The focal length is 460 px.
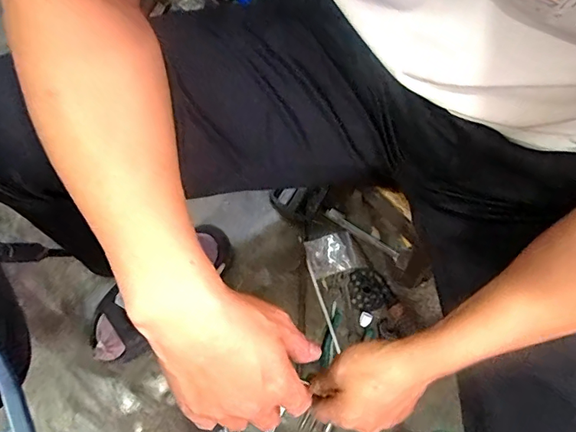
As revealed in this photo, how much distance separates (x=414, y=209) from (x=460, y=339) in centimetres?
16.6

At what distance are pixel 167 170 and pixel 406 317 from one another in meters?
0.56

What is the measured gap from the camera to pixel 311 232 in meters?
0.82

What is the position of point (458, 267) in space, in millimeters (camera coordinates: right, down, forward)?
(183, 55, 481)

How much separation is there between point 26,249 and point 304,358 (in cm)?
47.3

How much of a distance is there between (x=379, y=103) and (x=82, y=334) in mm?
665

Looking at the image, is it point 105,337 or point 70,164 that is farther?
point 105,337

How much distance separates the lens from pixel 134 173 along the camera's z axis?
28.9 cm

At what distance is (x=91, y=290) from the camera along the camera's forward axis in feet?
2.75

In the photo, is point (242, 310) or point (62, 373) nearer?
point (242, 310)

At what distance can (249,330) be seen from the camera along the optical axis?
0.31m

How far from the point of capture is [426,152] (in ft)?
1.38

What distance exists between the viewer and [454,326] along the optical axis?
0.39 m

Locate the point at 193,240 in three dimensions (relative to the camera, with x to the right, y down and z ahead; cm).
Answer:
(-6.0, 1.6, 29.7)

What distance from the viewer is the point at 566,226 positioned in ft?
1.21

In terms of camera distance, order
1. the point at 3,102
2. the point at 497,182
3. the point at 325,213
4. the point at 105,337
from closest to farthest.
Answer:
the point at 3,102, the point at 497,182, the point at 105,337, the point at 325,213

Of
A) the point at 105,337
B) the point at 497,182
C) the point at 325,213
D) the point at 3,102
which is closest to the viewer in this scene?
the point at 3,102

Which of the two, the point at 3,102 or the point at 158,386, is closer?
the point at 3,102

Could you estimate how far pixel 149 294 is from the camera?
28.6cm

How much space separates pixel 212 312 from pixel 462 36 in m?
0.26

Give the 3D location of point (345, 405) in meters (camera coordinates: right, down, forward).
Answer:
(0.052, 0.170, 0.410)

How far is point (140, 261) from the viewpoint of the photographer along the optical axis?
0.29 m

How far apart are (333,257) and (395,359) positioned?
42.2 cm
